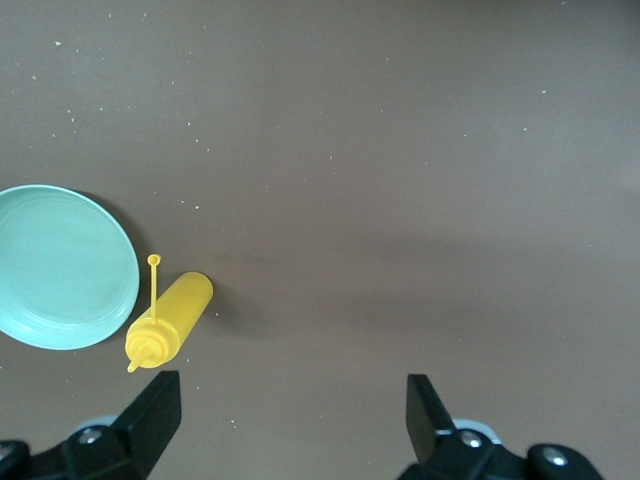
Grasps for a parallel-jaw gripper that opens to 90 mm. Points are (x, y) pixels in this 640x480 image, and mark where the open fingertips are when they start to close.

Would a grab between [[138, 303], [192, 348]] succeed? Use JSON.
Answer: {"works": true}

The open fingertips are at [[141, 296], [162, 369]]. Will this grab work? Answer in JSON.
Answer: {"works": true}

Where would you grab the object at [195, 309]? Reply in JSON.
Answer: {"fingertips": [[110, 336], [204, 316]]}

